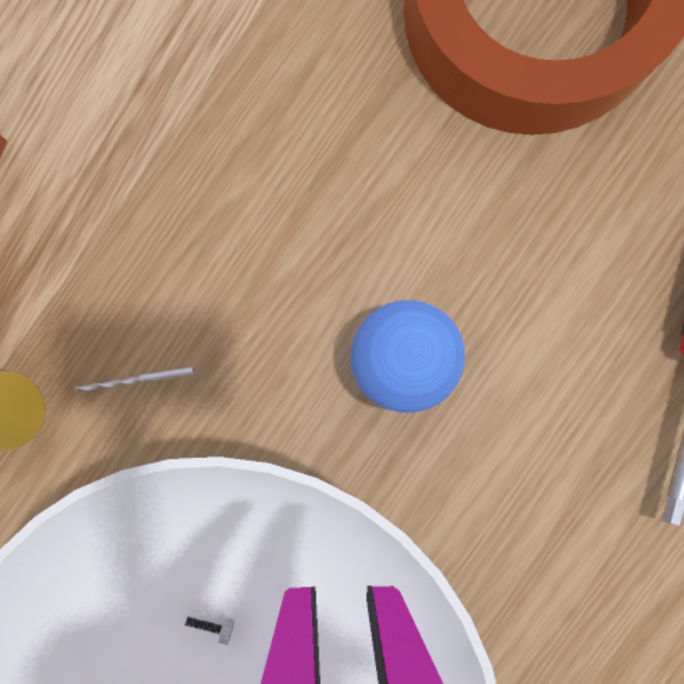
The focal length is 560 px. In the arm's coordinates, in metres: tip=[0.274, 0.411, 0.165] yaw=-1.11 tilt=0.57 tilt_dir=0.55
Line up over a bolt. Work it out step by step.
Bolt: pixel (212, 627)
Going straight down, the gripper lands at: (335, 518)
Error right in the image: about -0.050 m
Error up in the image: about -0.049 m
Image right, in the arm's axes = (cos(yaw), sin(yaw)) = (cos(-1.11), sin(-1.11)) = (0.445, -0.896)
Image up, in the arm's axes = (-sin(yaw), cos(yaw)) = (0.896, 0.445)
Move = error right * image right + error up * image up = -0.050 * (0.445, -0.896) + (-0.049) * (0.896, 0.445) = (-0.066, 0.023) m
New position = tip + move = (0.274, 0.411) + (-0.066, 0.023) = (0.208, 0.434) m
Length of the move = sqrt((-0.066)^2 + 0.023^2) = 0.070 m
Already lined up (within 0.02 m)? 0.070 >= 0.02, so no
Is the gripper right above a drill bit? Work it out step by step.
Drill bit: pixel (139, 378)
Going straight down, the gripper lands at: (335, 518)
Error right in the image: about -0.081 m
Error up in the image: about 0.053 m
Image right, in the arm's axes = (cos(yaw), sin(yaw)) = (cos(-1.11), sin(-1.11)) = (0.445, -0.896)
Image up, in the arm's axes = (-sin(yaw), cos(yaw)) = (0.896, 0.445)
Move = error right * image right + error up * image up = -0.081 * (0.445, -0.896) + 0.053 * (0.896, 0.445) = (0.011, 0.096) m
New position = tip + move = (0.274, 0.411) + (0.011, 0.096) = (0.285, 0.507) m
Length of the move = sqrt(0.011^2 + 0.096^2) = 0.097 m
Lined up (within 0.02 m)? 0.097 >= 0.02, so no
